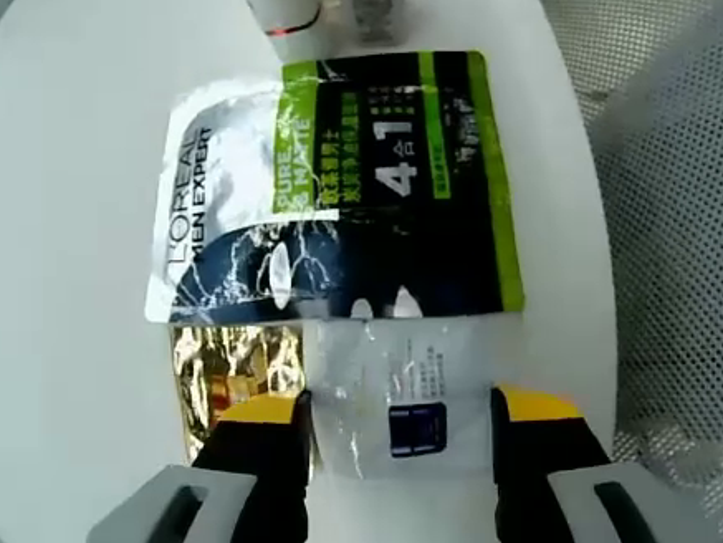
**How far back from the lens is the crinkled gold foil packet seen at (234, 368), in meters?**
0.135 m

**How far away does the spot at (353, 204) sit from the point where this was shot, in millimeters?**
134 mm

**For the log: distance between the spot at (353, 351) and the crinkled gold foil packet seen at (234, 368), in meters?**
0.051 m

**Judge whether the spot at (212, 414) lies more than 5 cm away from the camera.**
yes

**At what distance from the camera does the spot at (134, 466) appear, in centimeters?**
13.6 cm

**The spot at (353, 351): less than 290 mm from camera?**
yes

